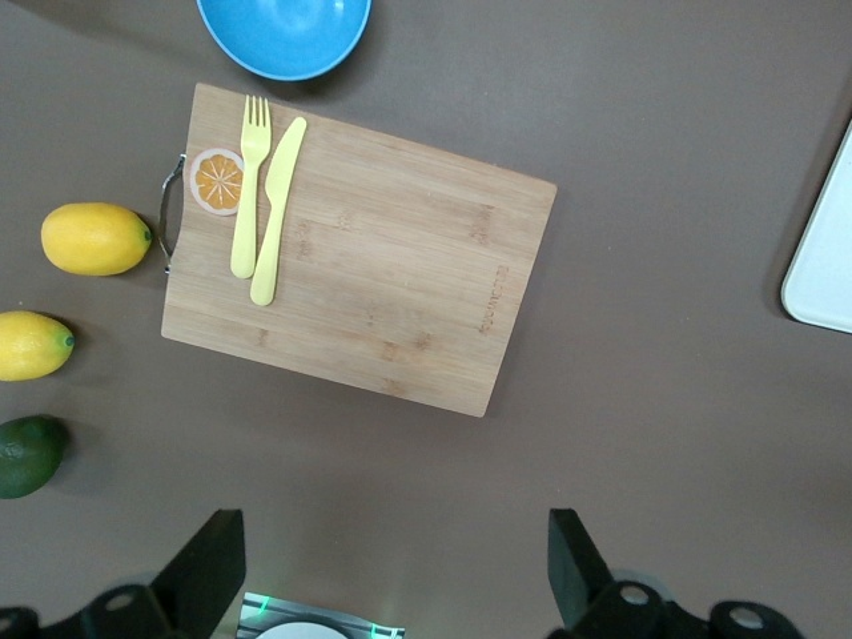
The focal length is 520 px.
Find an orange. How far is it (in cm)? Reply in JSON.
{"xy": [217, 167], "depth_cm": 45.4}
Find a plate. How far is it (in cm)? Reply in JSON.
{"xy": [280, 39], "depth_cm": 42.8}
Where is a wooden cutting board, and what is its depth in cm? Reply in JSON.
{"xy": [409, 245], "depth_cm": 47.6}
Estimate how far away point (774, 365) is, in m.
0.522
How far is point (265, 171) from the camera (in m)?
0.455
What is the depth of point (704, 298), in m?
0.504
